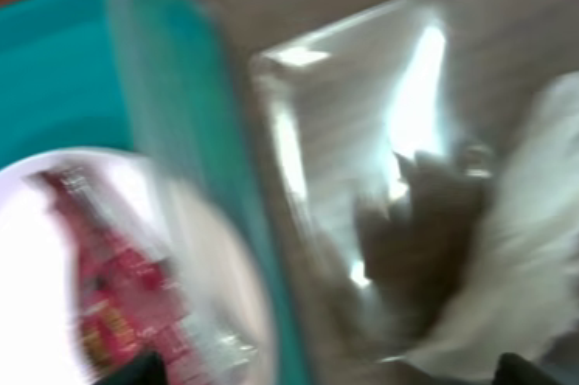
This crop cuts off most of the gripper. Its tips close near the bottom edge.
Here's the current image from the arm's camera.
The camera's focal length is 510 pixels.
How distant is the plate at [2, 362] from the gripper fingertips? Give it in millimeters.

approx. 243 millimetres

